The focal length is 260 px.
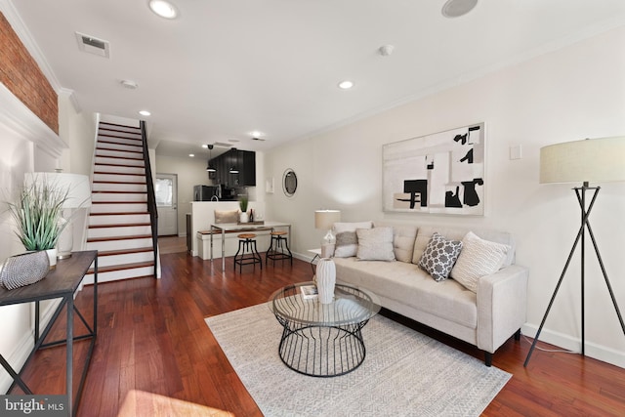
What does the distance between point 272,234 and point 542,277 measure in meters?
3.94

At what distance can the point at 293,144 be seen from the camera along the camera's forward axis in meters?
5.48

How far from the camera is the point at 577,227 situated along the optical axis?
206 cm

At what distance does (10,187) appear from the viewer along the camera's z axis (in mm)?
1888

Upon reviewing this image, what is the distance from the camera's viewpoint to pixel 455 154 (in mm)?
2768

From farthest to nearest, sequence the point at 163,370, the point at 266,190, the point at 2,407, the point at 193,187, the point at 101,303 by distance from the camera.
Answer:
the point at 193,187 → the point at 266,190 → the point at 101,303 → the point at 163,370 → the point at 2,407

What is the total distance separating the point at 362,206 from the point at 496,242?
1.84 metres

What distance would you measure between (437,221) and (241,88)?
2.73 m

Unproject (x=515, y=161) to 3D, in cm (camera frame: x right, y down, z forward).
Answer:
(186, -43, 238)

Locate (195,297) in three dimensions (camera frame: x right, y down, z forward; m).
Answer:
(-1.47, 1.12, 3.26)

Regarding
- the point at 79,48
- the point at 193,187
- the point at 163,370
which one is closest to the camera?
the point at 163,370

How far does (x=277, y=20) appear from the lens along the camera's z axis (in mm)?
1862

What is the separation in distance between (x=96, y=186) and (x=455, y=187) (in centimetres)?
607

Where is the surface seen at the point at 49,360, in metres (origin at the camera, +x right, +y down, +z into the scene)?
(-2.00, 1.16, 1.97)

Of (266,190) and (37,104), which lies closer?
(37,104)

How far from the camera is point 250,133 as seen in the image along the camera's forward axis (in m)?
4.90

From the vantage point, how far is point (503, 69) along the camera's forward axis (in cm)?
242

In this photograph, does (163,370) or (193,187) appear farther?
(193,187)

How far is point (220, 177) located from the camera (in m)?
7.52

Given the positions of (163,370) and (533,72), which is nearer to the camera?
(163,370)

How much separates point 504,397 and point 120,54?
12.9 ft

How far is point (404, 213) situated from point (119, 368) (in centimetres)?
316

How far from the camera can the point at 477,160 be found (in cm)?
260
